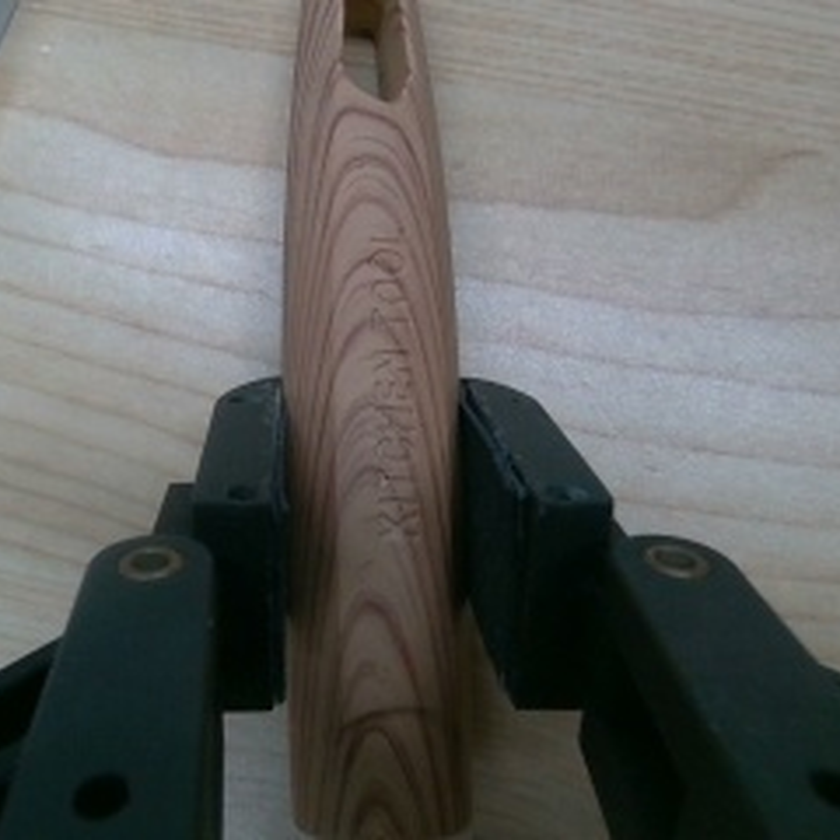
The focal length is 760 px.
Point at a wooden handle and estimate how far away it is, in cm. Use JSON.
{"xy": [369, 299], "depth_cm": 8.8}
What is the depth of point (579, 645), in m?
0.077
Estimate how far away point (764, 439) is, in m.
0.109
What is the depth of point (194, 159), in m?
0.121
